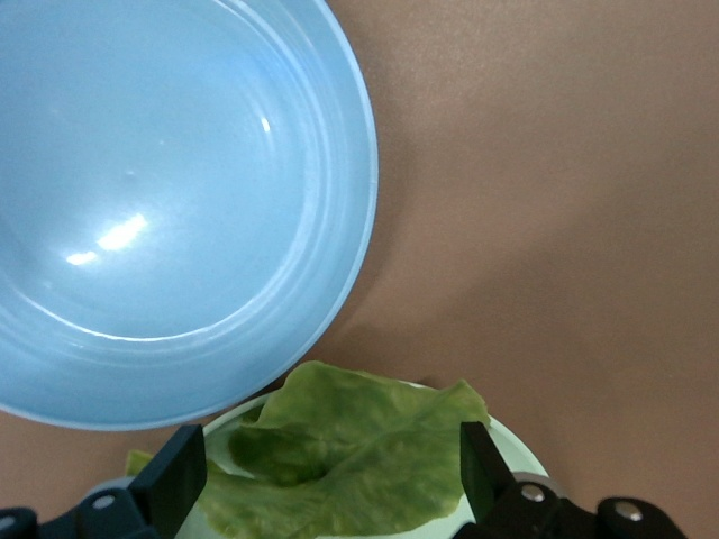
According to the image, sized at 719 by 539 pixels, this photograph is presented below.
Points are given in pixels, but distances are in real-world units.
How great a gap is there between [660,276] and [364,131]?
0.508 feet

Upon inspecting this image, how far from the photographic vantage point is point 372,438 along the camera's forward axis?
18.0 centimetres

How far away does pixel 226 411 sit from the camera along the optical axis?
0.601 ft

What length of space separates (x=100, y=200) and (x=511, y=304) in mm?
183

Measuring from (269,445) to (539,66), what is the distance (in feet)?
0.64

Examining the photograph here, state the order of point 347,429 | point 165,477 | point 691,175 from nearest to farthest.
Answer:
point 165,477
point 347,429
point 691,175

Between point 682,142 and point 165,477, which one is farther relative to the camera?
point 682,142

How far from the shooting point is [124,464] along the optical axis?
0.656ft

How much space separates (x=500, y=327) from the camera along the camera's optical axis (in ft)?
0.66

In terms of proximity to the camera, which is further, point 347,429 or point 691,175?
point 691,175

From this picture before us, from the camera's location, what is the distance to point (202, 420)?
7.30 inches

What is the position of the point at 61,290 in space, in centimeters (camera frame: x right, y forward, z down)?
(-12.6, 18.1, 0.8)

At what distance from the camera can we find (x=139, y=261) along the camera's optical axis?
182 millimetres

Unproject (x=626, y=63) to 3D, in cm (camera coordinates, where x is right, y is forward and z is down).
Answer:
(11.5, 18.7, -9.1)

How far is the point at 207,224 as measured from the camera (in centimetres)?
18.1

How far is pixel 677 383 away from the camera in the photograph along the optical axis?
8.28 inches

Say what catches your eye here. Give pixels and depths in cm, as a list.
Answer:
- mint green plate [515, 451]: 18.1 cm
- lettuce [347, 449]: 18.1 cm

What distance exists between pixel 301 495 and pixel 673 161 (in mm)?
218
